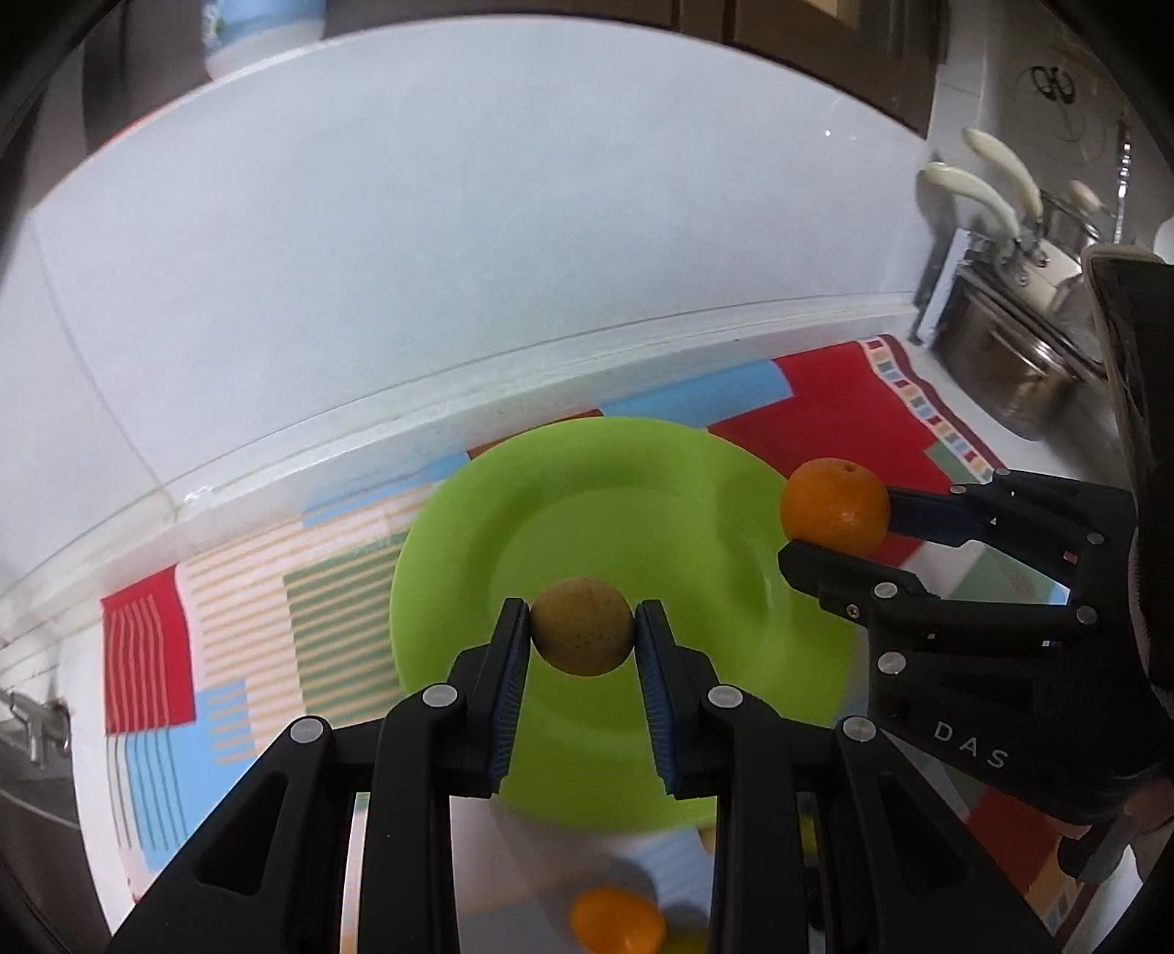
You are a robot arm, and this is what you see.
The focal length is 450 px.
1. Would a hand coming straight in from the left edge of the frame pass the orange near (x=834, y=506)'s horizontal position before reaching the small yellow-brown fruit near (x=582, y=625)'s?
1: no
2: yes
1: no
2. Viewing this photo upside down, on which side of the small yellow-brown fruit near (x=582, y=625) does the orange near (x=834, y=506) appear: left or right?
1: left
2: right
1: left
